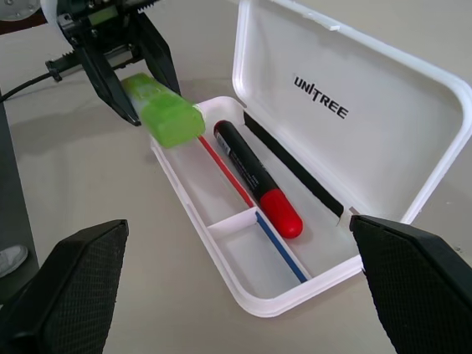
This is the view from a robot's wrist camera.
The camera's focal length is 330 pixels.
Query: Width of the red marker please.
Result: 0.7 inches
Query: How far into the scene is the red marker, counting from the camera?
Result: 9.3 inches
